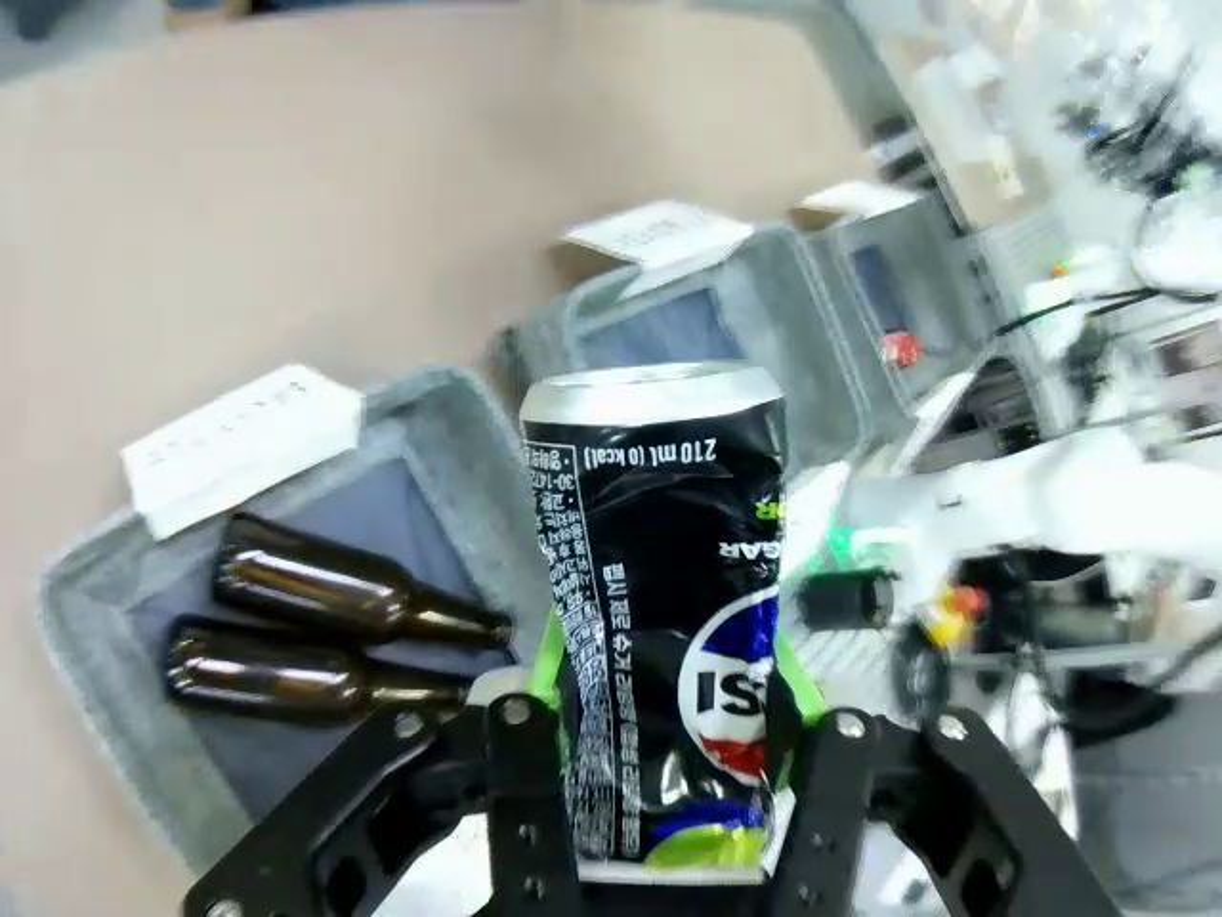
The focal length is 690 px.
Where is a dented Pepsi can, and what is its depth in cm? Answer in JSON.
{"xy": [655, 463], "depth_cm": 11.3}
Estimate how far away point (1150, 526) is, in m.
0.598
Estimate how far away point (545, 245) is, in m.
0.558
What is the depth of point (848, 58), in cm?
274.2
